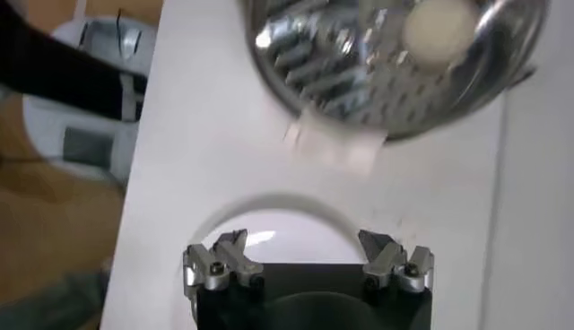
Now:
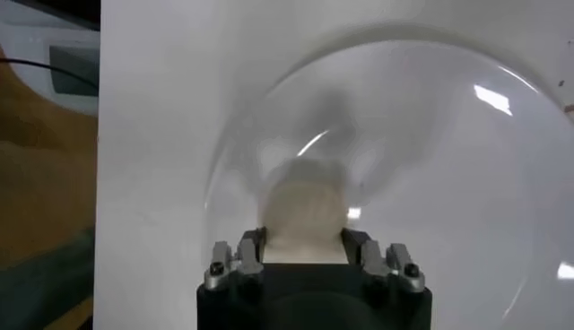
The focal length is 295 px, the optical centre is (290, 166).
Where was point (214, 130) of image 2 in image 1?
[186, 239]
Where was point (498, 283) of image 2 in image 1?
out of view
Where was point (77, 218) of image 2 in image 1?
[58, 263]
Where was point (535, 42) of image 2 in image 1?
[357, 206]
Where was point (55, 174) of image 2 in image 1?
[45, 222]
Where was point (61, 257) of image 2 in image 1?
[46, 302]
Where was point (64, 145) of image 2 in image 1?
[58, 198]
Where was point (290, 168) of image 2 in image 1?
hidden
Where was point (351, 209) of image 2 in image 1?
hidden
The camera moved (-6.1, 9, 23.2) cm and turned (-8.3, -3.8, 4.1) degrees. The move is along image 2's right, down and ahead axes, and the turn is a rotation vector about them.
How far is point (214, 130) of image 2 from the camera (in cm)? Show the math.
Match in image 1: (186, 239)
Lens distortion: small
Without the rotation = (186, 239) rotated by (8.3, 3.8, -4.1) degrees = (214, 200)
Parallax in y = 200 - 130 = 70 px
Pixels from centre = 200 - 166 = 34 px
Depth = (focal length * move down - pixels from centre * move ahead) / parallax = (295 * 9 - 34 * 23.2) / 70 = (2655 - 788.8) / 70 = 1866.2 / 70 = 26.7 cm
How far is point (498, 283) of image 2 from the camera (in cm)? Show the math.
Match in image 1: out of view, so can't triangulate
Depth: about 25.8 cm
